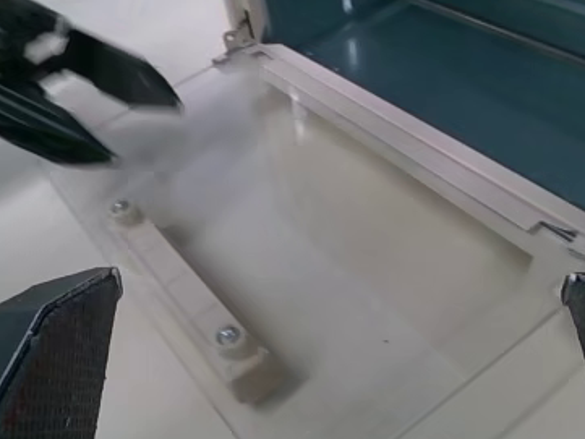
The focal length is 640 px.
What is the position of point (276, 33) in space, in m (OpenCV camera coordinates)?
(-0.010, -0.112, 0.392)

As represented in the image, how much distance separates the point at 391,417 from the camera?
244 millimetres

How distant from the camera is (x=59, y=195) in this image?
0.370 metres

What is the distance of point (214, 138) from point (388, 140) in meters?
0.115

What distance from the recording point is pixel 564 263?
0.243 metres

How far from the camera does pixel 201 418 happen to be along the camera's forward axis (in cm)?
25.4

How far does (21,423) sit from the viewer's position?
6.4 cm

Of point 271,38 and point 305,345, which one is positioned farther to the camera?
point 271,38

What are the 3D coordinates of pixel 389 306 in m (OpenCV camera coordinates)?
(0.042, 0.038, 0.280)

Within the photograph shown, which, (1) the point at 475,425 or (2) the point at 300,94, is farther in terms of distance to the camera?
(2) the point at 300,94

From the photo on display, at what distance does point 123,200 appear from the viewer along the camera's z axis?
0.342 meters

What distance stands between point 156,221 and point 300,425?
0.144 metres

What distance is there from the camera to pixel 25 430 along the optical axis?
0.065m

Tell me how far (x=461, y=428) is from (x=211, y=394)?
98 mm

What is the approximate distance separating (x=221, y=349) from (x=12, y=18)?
0.193m

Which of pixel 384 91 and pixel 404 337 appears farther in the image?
pixel 384 91

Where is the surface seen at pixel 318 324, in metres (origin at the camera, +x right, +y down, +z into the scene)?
(0.011, 0.046, 0.279)

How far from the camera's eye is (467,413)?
241 millimetres

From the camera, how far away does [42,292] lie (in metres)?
0.084

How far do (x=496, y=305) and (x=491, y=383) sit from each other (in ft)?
0.121

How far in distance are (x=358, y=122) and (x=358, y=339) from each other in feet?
0.382
